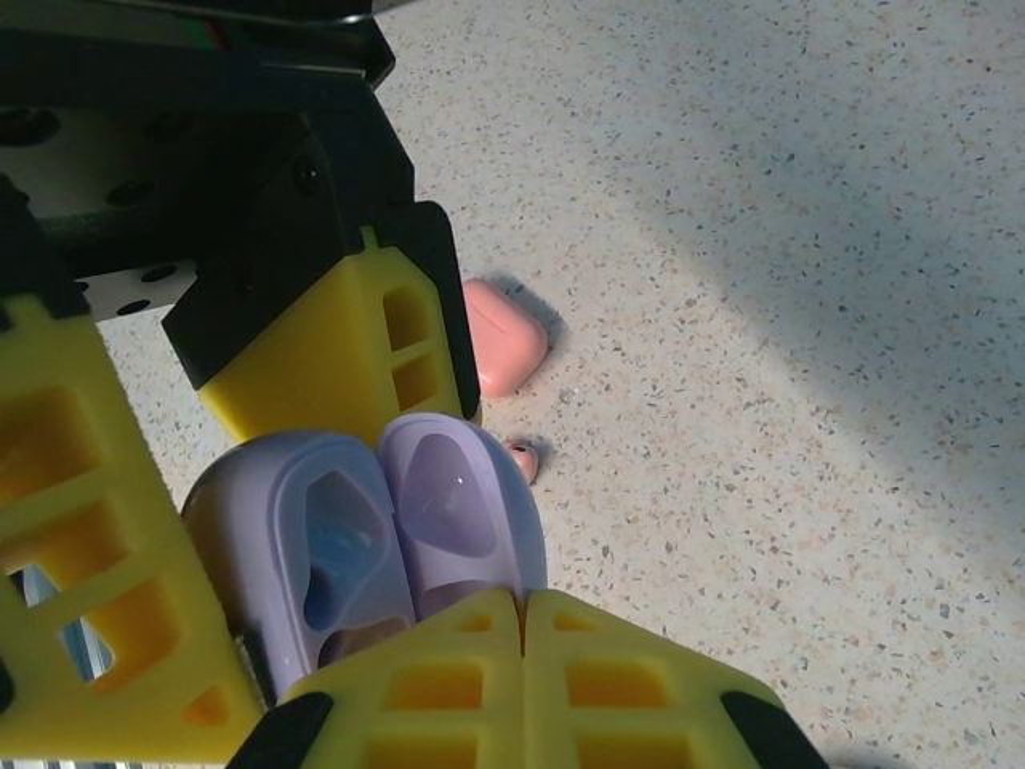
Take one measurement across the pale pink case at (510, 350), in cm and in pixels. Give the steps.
True span ≈ 4.7 cm
Edges: (501, 292), (517, 386)
Span in pixels = √((517 − 501)² + (386 − 292)²) = 95 px
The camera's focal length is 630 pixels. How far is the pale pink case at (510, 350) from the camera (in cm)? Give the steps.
Depth = focal length × true span / span in pixels = 630 × 4.7 / 95 = 31.2 cm
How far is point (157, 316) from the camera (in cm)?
40.5
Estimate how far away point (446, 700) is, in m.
0.07
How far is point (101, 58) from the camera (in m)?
0.07
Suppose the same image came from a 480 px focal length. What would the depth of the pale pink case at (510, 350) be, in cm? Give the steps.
Depth = focal length × true span / span in pixels = 480 × 4.7 / 95 = 23.7 cm
